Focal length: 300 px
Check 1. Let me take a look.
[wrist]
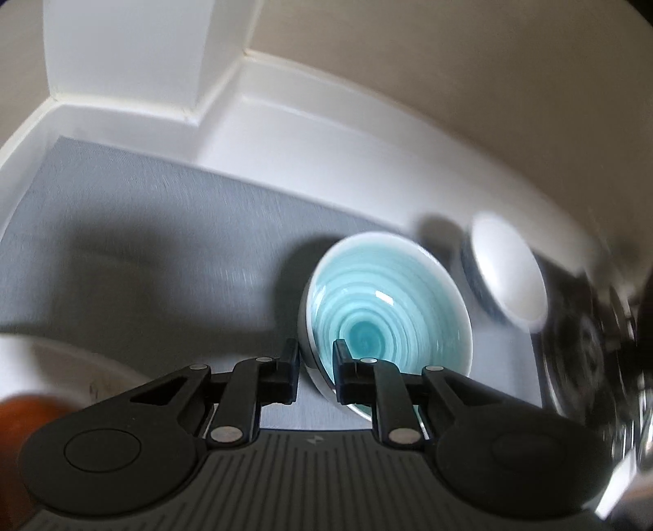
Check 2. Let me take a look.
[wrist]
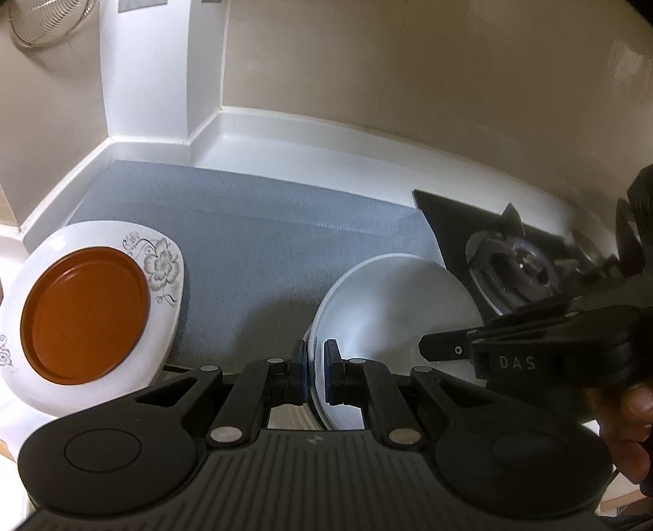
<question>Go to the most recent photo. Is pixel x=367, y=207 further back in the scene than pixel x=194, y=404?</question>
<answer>Yes.</answer>
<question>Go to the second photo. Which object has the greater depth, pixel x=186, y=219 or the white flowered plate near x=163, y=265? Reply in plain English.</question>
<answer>Pixel x=186, y=219, it's more distant.</answer>
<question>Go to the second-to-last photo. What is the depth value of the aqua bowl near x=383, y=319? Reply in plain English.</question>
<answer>I'd estimate 192 mm.</answer>
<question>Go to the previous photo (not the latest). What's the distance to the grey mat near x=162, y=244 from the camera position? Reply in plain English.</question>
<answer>Depth: 184 mm.</answer>
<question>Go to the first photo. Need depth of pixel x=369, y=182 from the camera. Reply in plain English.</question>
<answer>304 mm, roughly.</answer>
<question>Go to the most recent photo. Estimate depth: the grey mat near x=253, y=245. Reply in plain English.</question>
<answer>The camera is 339 mm from the grey mat near x=253, y=245.</answer>
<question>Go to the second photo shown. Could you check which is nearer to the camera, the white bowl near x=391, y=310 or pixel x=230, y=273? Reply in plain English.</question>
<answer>The white bowl near x=391, y=310 is closer.</answer>
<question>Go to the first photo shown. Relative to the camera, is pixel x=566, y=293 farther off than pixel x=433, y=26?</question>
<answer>Yes.</answer>
